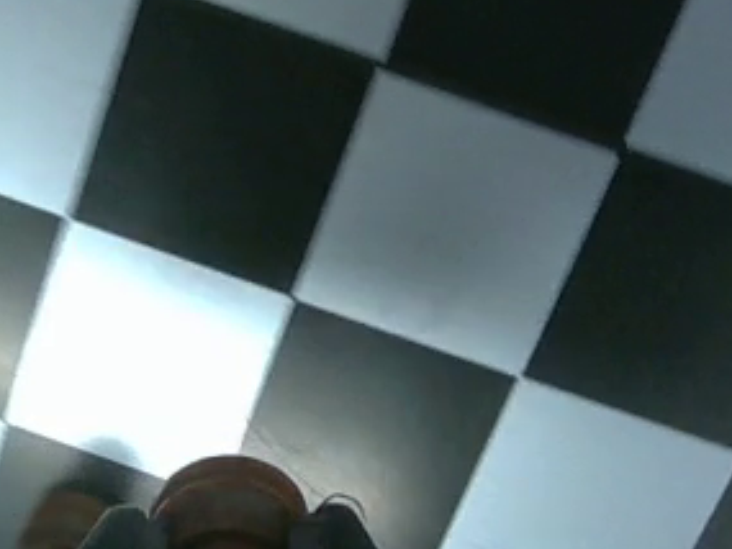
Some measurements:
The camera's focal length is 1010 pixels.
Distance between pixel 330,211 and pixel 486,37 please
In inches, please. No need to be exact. Best guess: 1 in.
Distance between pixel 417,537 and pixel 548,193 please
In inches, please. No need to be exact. Best guess: 2 in.
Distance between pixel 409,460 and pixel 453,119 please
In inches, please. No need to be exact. Best guess: 2 in.
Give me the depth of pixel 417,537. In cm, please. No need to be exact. Its depth is about 15 cm.
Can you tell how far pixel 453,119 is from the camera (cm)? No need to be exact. About 13 cm from the camera.
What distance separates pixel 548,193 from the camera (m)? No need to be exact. 0.13 m or so.
